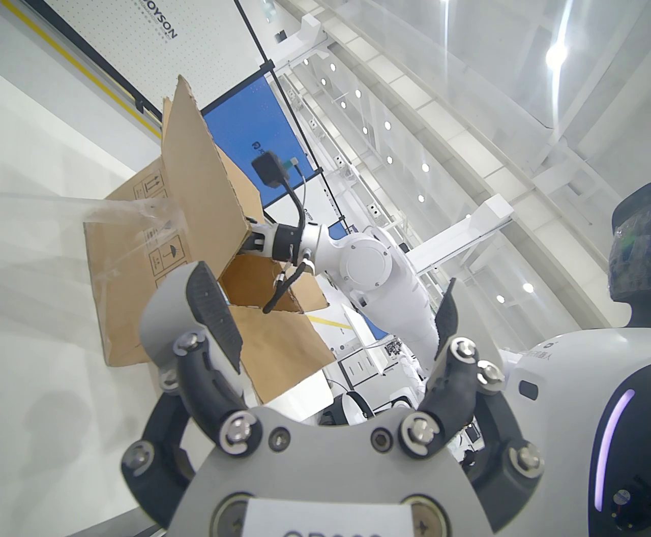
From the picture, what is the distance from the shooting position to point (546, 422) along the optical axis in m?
0.308

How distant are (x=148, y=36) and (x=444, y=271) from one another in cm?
750.0

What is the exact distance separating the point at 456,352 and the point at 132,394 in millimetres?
387

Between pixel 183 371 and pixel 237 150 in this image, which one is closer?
pixel 183 371

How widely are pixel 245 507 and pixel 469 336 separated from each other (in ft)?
0.274

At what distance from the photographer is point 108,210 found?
313mm

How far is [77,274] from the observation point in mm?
306

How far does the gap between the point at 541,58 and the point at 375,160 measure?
4.484 m

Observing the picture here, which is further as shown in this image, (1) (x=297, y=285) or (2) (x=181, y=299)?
(1) (x=297, y=285)

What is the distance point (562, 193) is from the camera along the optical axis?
3.952 m

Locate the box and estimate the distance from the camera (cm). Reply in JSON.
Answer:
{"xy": [197, 194], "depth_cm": 27.1}

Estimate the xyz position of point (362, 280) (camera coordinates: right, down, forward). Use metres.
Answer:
(0.047, 0.017, 0.347)

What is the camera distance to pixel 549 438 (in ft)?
0.960

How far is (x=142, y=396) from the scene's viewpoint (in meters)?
0.303

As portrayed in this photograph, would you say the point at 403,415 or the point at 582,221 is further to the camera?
the point at 582,221

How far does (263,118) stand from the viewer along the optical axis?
2520 millimetres

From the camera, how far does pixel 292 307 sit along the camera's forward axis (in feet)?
1.831

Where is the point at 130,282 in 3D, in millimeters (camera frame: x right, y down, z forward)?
(-267, 18, 314)
